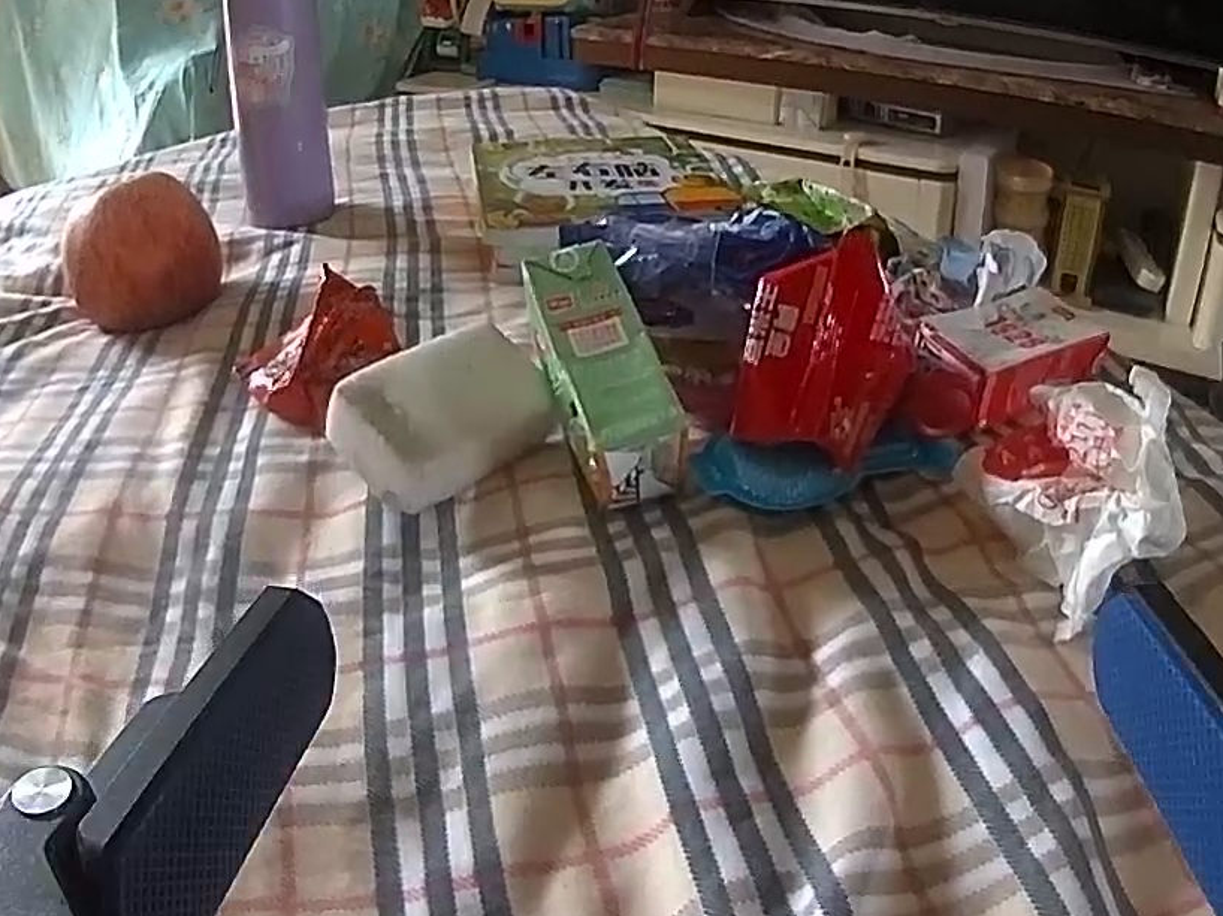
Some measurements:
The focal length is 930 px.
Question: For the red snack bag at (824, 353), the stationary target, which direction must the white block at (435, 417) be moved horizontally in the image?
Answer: right

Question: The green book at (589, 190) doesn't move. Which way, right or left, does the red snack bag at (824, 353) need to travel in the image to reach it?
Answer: left

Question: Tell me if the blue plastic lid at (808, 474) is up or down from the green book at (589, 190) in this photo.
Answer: down

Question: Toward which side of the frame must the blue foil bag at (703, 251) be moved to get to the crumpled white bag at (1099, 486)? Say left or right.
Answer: right

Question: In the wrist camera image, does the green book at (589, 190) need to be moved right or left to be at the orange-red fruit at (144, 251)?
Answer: left

